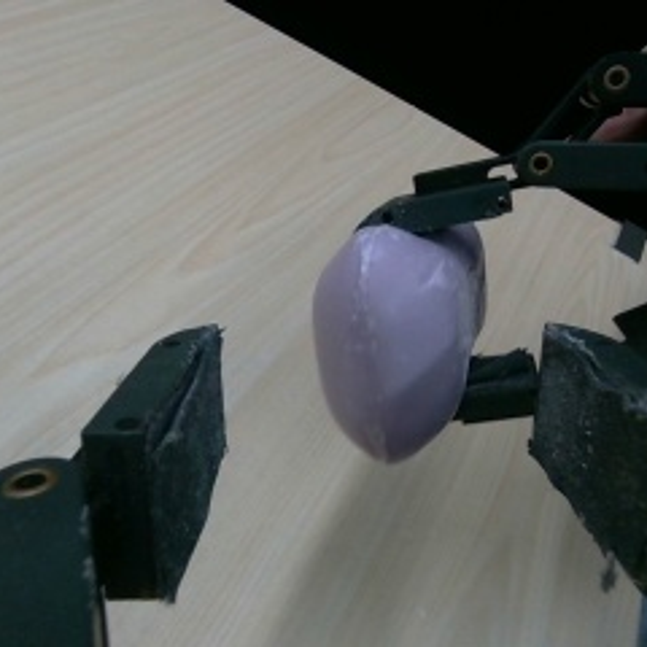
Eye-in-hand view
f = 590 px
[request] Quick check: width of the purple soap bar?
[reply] 0.037 meters
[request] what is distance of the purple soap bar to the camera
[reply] 0.124 meters
